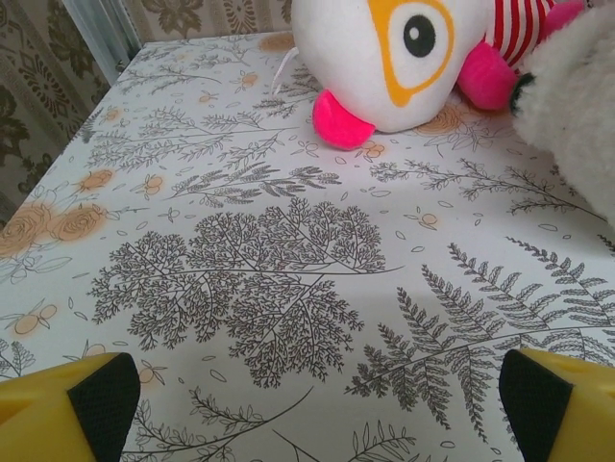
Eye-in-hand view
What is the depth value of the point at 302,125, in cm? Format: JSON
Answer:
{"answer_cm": 26.9}
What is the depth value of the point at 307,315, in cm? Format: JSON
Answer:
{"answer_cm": 17.5}
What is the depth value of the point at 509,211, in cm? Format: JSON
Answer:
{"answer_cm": 20.0}
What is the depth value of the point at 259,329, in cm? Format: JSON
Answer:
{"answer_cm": 17.4}
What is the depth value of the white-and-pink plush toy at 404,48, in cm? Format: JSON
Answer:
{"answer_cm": 20.5}
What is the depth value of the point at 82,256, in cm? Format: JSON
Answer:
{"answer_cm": 21.5}
